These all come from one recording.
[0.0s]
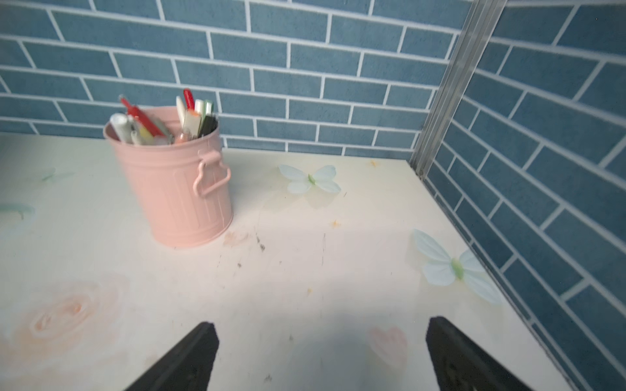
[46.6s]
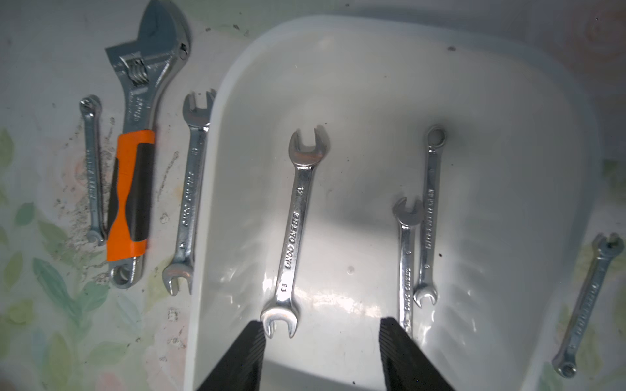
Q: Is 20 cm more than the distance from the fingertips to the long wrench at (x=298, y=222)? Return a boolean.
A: True
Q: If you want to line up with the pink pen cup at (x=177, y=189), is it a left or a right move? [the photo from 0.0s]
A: Left
